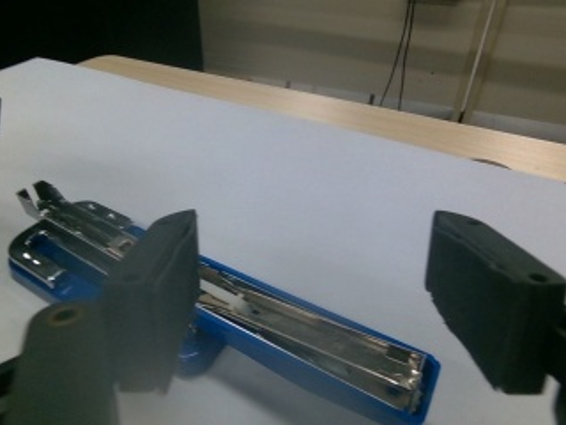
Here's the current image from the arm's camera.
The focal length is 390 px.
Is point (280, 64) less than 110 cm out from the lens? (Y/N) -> N
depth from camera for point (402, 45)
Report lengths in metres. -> 1.253 m
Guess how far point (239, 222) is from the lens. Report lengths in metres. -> 0.235 m
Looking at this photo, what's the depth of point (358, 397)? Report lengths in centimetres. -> 12.1 cm
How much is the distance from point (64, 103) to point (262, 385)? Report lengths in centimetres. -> 35.6 cm
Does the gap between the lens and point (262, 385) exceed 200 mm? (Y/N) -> N
